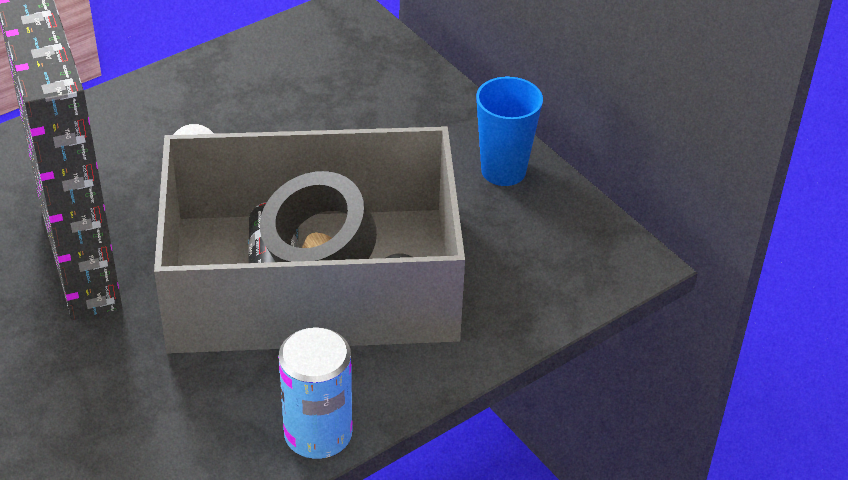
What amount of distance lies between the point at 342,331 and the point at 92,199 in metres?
0.281

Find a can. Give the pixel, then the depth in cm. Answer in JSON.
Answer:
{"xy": [316, 392], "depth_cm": 134.7}

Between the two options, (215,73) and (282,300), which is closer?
(282,300)

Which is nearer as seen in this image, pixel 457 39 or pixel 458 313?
pixel 458 313

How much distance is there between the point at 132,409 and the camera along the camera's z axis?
1.460 meters

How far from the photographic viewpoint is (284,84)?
5.984ft

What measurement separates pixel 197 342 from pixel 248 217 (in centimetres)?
19.9

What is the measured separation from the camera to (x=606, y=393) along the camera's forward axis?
2047 mm

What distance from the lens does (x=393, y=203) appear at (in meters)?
1.655

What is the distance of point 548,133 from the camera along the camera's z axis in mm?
1896

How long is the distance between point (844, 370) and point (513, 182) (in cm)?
98.9

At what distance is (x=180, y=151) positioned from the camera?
5.179ft

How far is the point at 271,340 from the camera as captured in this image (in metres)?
1.510

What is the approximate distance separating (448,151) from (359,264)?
18.9cm

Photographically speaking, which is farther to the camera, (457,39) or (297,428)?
(457,39)

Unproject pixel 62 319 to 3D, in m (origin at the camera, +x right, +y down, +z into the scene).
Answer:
(-0.375, 0.082, 1.542)

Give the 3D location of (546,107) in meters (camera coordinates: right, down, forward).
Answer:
(0.154, -0.167, 1.875)

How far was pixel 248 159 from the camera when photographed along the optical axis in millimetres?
1594
